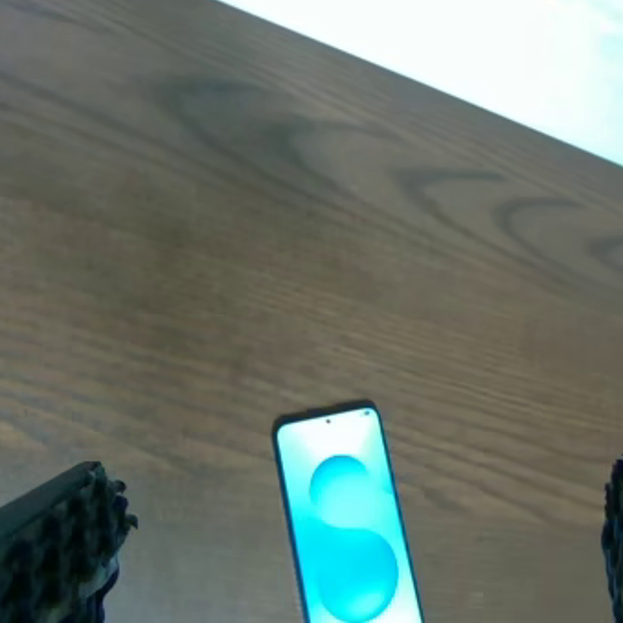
lateral gap from the fingertips to the phone at 355,574: left: 1 cm
fingers-to-phone at 355,574 vertical offset, tool frame: down: 25 cm
the phone at 355,574 along-axis offset from the gripper tips: 19 cm
